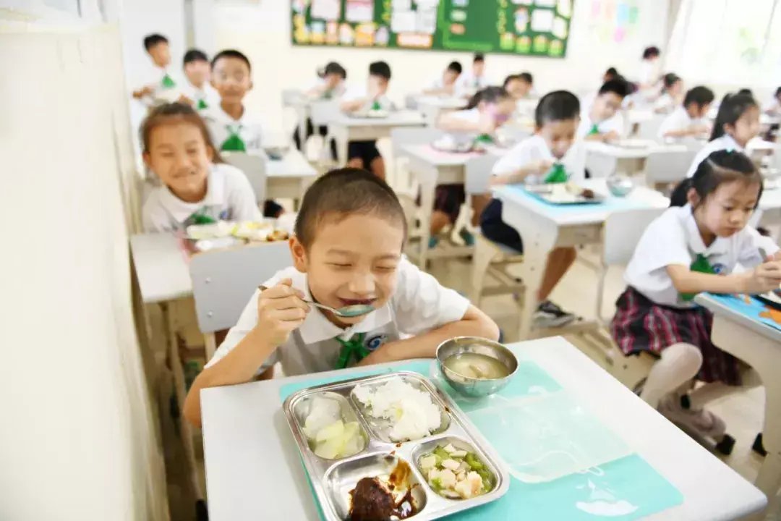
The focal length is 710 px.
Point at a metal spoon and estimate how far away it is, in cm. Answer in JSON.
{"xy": [340, 311], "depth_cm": 98.5}
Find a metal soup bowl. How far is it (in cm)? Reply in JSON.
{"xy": [478, 349], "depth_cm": 102.0}
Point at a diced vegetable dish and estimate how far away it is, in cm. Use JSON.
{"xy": [455, 472], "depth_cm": 79.3}
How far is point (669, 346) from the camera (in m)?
1.482
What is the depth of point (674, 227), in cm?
152.4
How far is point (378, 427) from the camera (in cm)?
86.3
